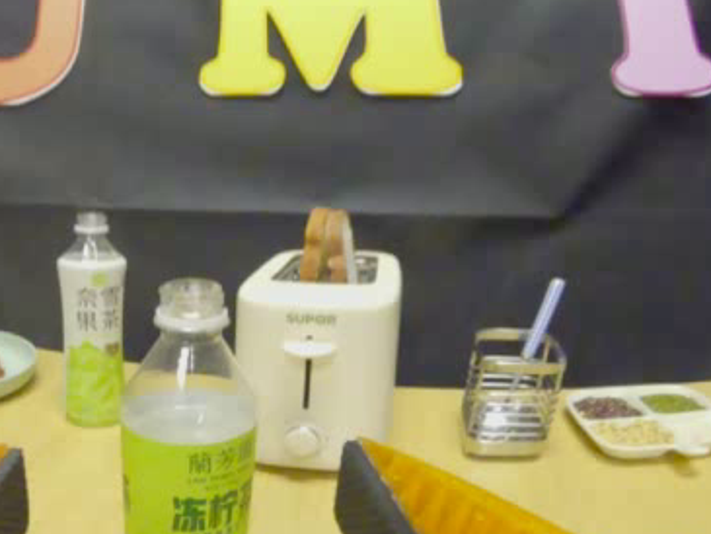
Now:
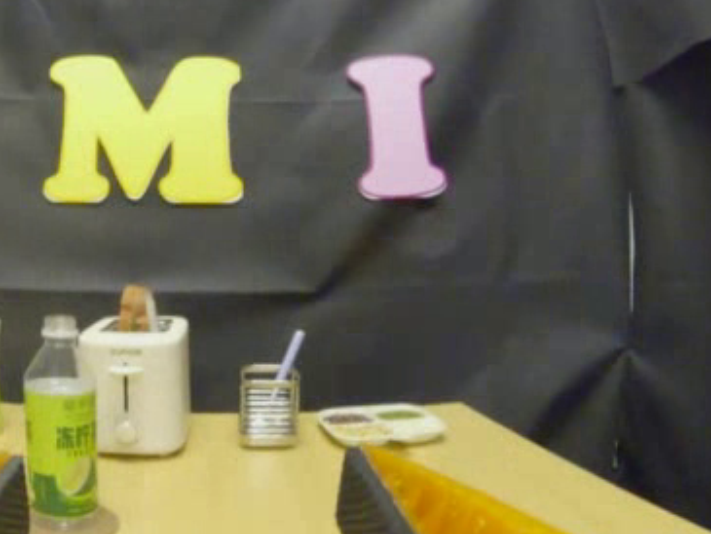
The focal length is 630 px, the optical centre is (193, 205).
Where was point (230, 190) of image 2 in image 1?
[445, 77]
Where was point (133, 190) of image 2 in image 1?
[317, 77]
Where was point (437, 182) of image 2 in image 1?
[709, 77]
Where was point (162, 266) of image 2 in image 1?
[358, 179]
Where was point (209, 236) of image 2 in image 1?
[418, 140]
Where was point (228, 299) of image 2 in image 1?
[443, 224]
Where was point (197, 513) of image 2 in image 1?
out of view
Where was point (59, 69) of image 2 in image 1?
out of view
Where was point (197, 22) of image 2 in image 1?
out of view
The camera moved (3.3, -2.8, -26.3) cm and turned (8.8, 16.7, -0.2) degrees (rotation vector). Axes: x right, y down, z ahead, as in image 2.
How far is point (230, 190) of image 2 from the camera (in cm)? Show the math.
Match in image 1: (445, 77)
Lens distortion: too large to triangulate
Estimated depth ≈ 104.2 cm
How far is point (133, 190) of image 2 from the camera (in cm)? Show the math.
Match in image 1: (317, 77)
Lens distortion: too large to triangulate
Estimated depth ≈ 104.1 cm
